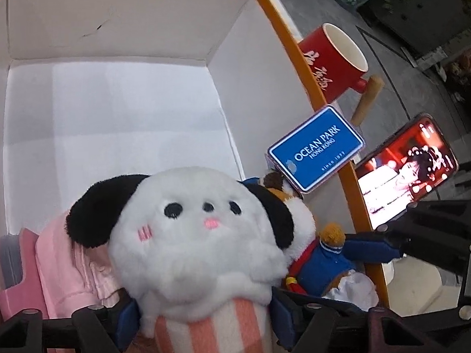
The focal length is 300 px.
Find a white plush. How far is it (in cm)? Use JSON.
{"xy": [182, 266], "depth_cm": 10.3}
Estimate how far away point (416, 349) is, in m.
0.06
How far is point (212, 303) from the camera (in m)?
0.10
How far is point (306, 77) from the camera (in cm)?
20.3
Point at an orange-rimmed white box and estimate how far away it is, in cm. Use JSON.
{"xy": [104, 67], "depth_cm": 24.3}
